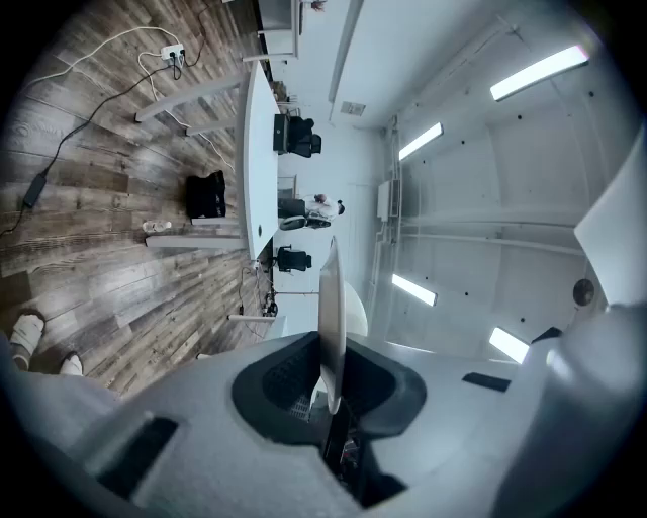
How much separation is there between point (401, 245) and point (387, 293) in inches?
54.05

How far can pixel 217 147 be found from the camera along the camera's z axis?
1197mm

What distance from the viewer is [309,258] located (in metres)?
3.81

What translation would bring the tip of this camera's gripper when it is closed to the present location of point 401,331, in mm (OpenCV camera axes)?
(2170, 2021, 3665)

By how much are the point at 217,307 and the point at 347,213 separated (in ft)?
11.21

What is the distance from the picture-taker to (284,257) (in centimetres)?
347.2

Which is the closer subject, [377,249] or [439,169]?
[439,169]

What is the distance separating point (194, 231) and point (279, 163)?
3.25 m

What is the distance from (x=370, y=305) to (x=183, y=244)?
3.99 m

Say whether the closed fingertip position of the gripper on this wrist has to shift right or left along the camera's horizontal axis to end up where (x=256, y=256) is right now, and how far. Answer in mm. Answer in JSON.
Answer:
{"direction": "left", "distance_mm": 326}

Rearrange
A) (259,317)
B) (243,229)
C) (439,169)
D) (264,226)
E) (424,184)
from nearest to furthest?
(243,229) < (264,226) < (259,317) < (439,169) < (424,184)

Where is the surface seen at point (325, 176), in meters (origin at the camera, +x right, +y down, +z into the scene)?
(0.024, -2.067, 3.633)

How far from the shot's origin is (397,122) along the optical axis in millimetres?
2665

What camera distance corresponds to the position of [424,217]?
2824mm

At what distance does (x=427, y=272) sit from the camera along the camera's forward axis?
114.88 inches

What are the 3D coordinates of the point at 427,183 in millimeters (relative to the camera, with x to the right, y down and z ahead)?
(2113, -1517, 2613)

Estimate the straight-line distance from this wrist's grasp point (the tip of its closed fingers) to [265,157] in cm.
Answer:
88.5

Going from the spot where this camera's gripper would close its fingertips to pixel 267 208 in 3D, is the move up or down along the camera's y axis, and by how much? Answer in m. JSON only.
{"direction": "up", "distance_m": 0.340}

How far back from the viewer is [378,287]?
3.92 m

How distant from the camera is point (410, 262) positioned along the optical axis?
11.381 feet

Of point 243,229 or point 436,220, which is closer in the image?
point 243,229

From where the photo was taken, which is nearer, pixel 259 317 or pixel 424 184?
pixel 259 317

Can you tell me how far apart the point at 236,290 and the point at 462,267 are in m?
3.55

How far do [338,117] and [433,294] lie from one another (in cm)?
450.2

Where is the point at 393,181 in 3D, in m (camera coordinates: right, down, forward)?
(1.534, -1.673, 2.999)

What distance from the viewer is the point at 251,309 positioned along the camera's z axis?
8.053 feet

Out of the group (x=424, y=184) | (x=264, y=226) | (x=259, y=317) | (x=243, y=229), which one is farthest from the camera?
(x=424, y=184)
